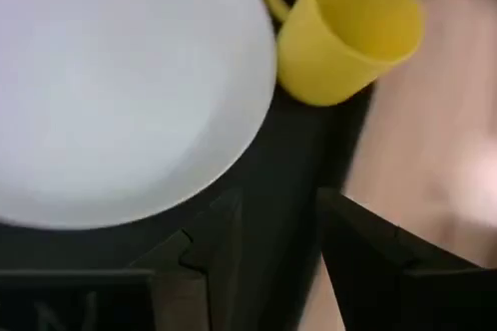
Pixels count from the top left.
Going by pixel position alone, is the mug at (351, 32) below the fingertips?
nope
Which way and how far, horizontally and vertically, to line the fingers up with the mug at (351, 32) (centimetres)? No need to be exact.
right by 7 and up by 5
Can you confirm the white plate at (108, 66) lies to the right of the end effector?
nope
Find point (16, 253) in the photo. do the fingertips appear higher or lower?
higher
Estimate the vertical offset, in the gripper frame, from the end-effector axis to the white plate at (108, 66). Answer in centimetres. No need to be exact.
up by 3
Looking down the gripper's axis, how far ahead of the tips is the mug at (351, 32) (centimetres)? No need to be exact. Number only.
18
